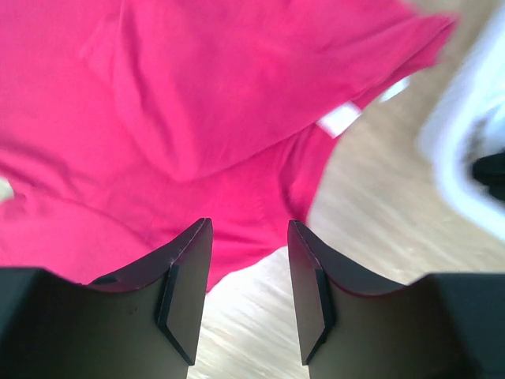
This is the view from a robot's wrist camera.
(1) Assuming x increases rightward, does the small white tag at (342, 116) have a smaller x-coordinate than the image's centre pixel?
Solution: no
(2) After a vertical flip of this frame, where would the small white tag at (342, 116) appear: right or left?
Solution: right
